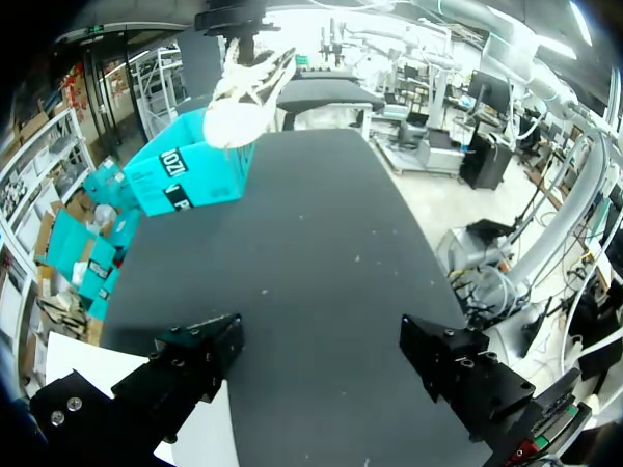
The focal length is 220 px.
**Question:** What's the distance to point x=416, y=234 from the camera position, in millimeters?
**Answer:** 407 mm

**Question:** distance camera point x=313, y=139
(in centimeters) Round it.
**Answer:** 71 cm

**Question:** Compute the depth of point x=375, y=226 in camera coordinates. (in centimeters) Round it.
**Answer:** 42 cm

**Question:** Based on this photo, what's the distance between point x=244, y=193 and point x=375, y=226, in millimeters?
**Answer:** 313 mm

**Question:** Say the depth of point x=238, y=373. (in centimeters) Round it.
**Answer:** 25 cm

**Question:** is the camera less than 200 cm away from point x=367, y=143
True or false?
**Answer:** true

